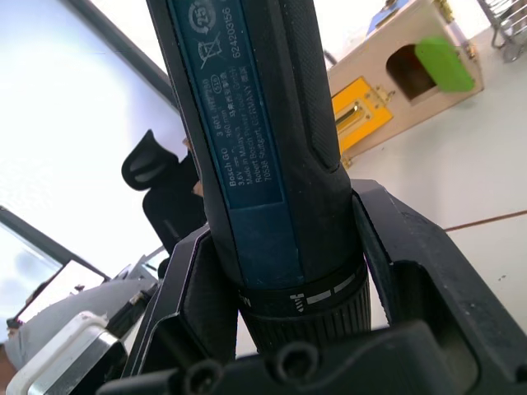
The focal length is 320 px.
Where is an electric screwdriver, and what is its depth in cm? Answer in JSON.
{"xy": [245, 67], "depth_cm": 5.9}
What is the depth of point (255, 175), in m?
0.064
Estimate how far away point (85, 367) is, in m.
0.145
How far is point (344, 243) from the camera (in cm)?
7.2
